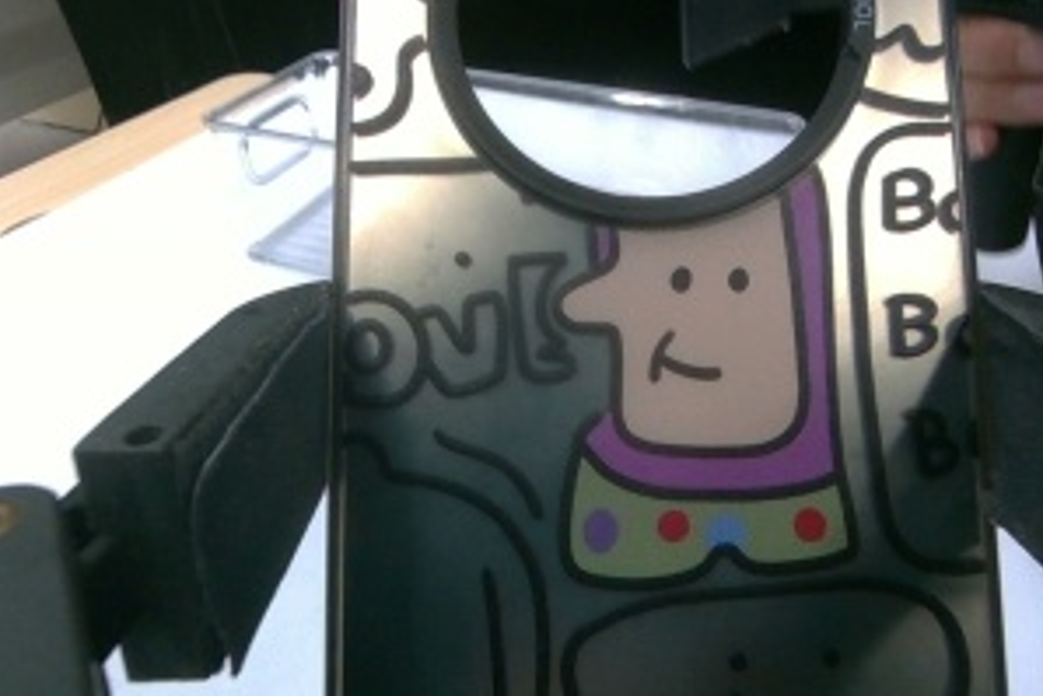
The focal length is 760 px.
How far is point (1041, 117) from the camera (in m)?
0.206
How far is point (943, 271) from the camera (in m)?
0.083
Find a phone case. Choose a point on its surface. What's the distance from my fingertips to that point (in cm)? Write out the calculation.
Where the fingertips would meet: at (639, 326), depth ≈ 11.4 cm
Phone case: at (652, 463), depth ≈ 8.0 cm
Ahead = object depth - fingertip depth = 8.0 - 11.4 = -3.4 cm
Right of the fingertips ≈ -0.1 cm
Down from the fingertips ≈ 1.2 cm
Straight-line distance = √(ahead² + right² + down²) = √((-3.4)² + (-0.1)² + 1.2²) = 3.6 cm
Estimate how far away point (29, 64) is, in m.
1.481
